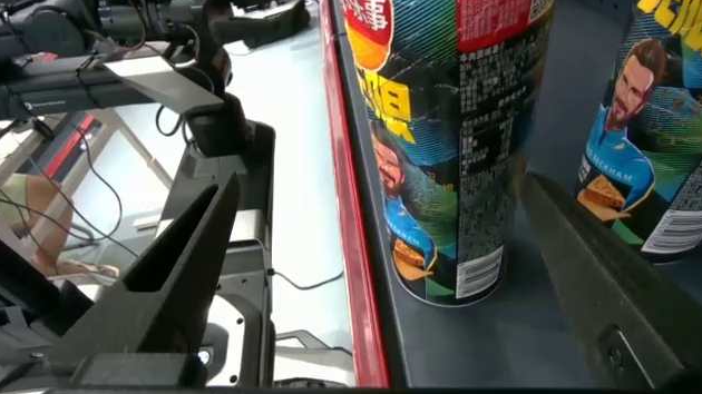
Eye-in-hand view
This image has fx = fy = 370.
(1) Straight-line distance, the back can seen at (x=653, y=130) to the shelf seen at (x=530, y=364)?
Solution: 11.8 centimetres.
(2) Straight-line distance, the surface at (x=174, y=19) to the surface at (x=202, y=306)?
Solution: 42.8 centimetres.
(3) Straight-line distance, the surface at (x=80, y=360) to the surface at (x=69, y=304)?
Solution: 28.9 centimetres.
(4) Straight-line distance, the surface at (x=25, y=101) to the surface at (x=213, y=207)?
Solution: 54.1 centimetres.
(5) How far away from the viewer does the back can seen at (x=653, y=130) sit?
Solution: 14.8 centimetres.
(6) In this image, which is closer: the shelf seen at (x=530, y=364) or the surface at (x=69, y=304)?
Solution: The shelf seen at (x=530, y=364).
